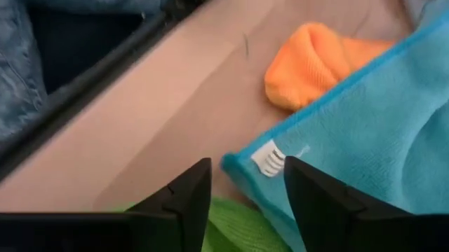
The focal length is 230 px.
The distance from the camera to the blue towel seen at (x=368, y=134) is 12 centimetres.
